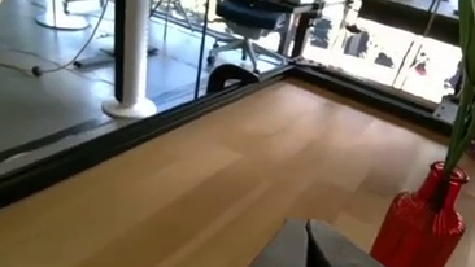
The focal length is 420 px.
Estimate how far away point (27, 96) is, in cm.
229.1
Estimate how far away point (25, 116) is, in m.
2.112
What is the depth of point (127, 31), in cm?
217.2
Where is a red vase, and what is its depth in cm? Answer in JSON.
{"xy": [422, 228], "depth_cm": 33.2}
